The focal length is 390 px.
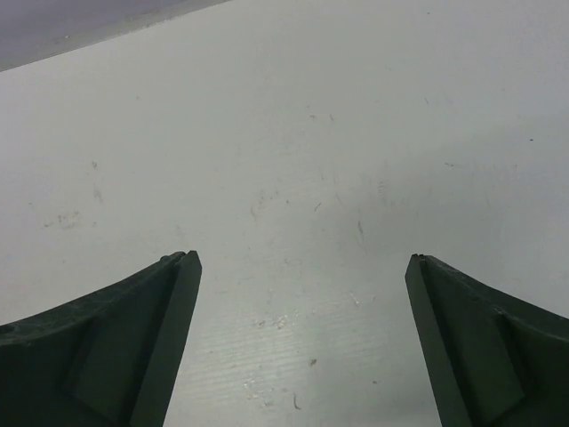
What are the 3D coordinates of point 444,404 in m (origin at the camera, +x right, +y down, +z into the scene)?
(0.047, 0.055, 0.108)

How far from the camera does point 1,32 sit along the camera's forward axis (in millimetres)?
458

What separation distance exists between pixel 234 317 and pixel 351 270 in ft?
0.306

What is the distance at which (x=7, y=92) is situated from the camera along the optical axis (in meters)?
0.441

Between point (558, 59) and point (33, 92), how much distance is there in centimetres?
51.3

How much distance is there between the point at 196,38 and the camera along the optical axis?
0.403 meters

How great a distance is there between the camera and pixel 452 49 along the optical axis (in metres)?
0.326

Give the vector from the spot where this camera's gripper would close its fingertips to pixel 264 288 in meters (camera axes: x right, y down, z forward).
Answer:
(-0.022, 0.038, 0.142)

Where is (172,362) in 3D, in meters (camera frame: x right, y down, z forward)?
(-0.035, 0.048, 0.125)

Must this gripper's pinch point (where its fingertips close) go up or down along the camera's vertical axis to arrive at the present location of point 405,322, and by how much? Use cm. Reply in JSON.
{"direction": "down", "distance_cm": 5.6}

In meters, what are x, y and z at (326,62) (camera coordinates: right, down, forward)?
(0.039, -0.139, 0.353)

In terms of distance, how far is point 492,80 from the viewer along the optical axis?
306 mm

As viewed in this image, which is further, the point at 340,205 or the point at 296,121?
the point at 296,121

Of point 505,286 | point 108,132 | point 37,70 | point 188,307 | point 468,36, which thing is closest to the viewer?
point 188,307

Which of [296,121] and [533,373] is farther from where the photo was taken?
[296,121]

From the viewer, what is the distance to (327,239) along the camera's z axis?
293 millimetres

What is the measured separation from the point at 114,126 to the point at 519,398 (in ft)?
1.305

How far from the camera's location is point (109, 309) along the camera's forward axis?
0.090 metres

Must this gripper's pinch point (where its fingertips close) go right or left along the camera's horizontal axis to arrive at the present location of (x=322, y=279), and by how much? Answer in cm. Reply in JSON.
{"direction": "right", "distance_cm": 2.1}

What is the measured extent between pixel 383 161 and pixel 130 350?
0.823 feet

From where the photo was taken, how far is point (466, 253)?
0.867ft

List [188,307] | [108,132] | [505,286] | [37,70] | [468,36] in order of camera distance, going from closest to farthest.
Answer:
1. [188,307]
2. [505,286]
3. [468,36]
4. [108,132]
5. [37,70]

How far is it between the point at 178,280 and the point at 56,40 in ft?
1.525

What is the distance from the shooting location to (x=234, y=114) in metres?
0.356

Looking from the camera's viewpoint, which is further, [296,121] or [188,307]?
[296,121]

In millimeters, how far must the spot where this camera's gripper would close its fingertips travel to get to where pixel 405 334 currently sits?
145

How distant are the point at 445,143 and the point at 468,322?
0.236 meters
